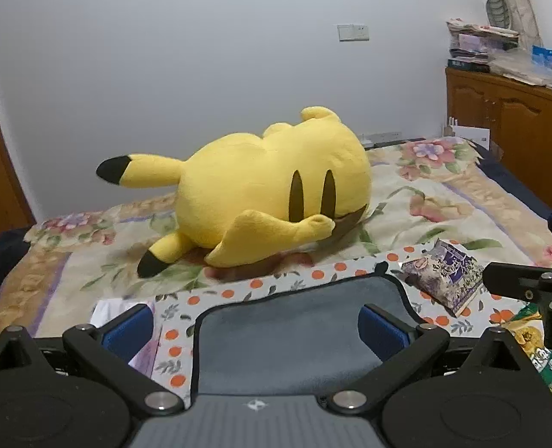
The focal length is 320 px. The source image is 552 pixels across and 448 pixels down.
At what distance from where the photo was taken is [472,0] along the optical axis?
1.33 metres

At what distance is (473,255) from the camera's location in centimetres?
51.9

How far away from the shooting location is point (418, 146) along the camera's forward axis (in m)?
0.95

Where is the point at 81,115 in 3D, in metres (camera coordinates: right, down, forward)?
(-1.001, -0.578, 1.364)

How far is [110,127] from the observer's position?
1435 millimetres

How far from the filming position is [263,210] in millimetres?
561

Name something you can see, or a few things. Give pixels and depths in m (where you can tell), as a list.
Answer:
- green packet (546, 351)
- orange-dotted cloth (255, 287): 0.515 m
- large yellow plush toy (267, 189): 0.564 m
- purple snack packet (447, 274): 0.430 m
- floral bedspread (447, 193): 0.742 m
- grey towel (289, 330): 0.409 m

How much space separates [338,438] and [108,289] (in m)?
0.64

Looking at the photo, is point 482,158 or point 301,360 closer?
point 301,360

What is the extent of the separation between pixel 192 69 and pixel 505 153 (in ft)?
5.32

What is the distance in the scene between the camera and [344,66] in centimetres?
149.9

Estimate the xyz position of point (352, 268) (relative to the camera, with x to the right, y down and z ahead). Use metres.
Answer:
(0.130, 0.074, 0.526)

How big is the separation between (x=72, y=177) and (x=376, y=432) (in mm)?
1884

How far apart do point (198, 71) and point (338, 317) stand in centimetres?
139.0

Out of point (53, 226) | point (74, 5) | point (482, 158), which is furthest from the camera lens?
point (74, 5)

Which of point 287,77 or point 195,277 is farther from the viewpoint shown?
point 287,77

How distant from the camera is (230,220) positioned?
0.55 metres

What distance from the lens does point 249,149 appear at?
0.58 meters
